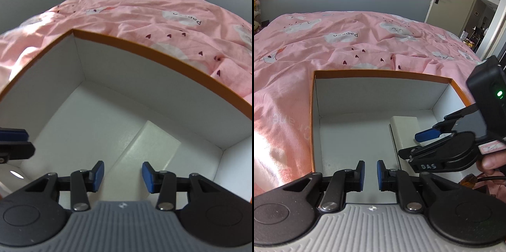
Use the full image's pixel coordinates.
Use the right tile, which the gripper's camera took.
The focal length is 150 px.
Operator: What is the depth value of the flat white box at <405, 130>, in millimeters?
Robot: 289 mm
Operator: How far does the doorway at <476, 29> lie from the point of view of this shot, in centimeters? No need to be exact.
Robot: 299 cm
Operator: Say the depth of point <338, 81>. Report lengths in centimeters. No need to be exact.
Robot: 24 cm
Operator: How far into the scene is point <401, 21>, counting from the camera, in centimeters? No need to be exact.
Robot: 91 cm
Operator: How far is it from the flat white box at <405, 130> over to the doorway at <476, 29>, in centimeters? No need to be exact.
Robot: 509 cm
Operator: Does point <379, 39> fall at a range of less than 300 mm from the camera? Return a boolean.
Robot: false
